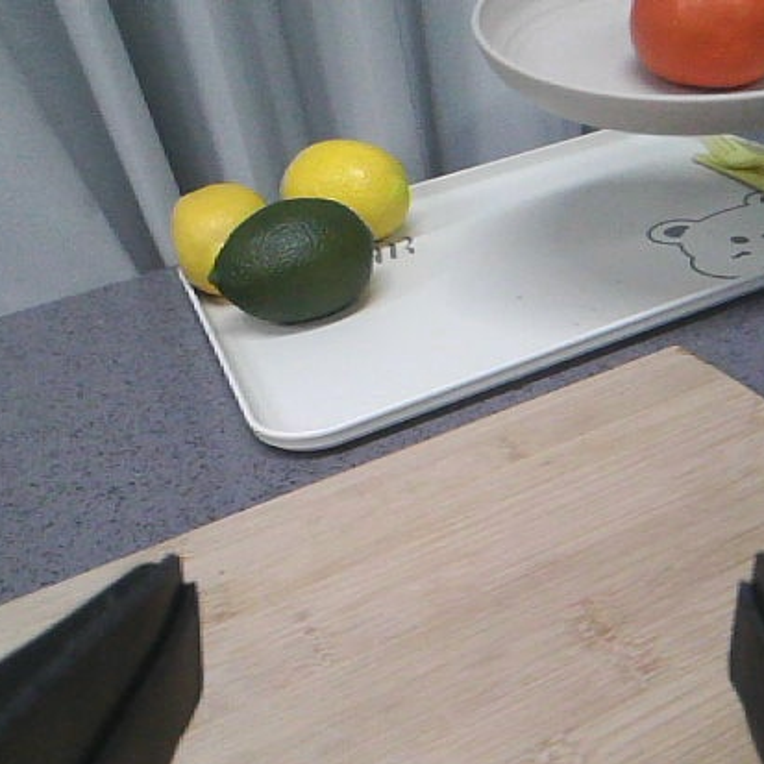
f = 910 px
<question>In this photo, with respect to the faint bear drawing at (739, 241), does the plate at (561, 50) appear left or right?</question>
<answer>left</answer>
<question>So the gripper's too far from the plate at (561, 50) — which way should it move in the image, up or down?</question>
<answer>up</answer>
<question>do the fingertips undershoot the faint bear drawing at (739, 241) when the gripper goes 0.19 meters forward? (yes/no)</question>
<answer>yes</answer>
